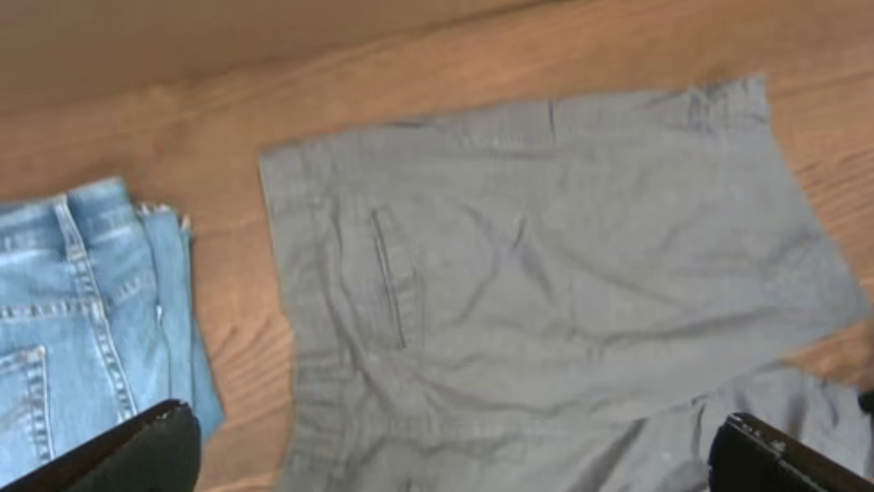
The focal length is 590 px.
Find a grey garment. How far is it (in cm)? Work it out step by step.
Position in the image: (559, 259)
Edges: (289, 317), (863, 312)
Apparent size = √((863 − 289)² + (317 − 312)²) = 574 px
True size ≈ 54.4 cm
Depth = focal length × true size / apparent size = 590 × 54.4 / 574 = 55.9 cm
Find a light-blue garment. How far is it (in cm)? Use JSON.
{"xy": [40, 331], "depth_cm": 42.8}
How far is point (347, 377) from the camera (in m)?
0.496
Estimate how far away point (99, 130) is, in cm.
54.6
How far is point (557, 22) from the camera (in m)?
0.636
